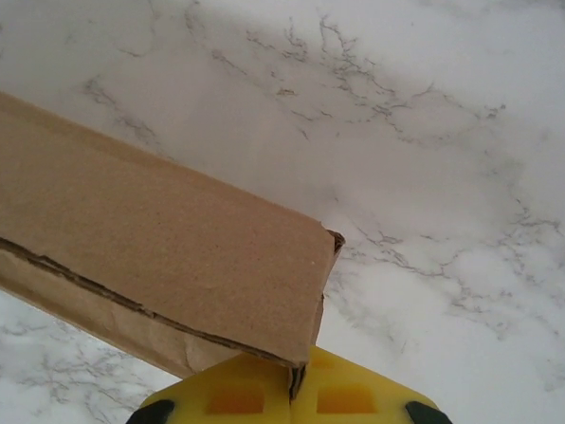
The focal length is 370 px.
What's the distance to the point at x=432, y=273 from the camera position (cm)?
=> 26.4 cm.
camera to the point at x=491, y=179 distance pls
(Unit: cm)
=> 26.5 cm.
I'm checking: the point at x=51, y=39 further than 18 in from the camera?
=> Nope.
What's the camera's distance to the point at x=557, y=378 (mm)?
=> 257 mm.
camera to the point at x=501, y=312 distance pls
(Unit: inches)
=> 10.3 in.
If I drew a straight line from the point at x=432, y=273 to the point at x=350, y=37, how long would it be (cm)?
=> 18.2 cm.
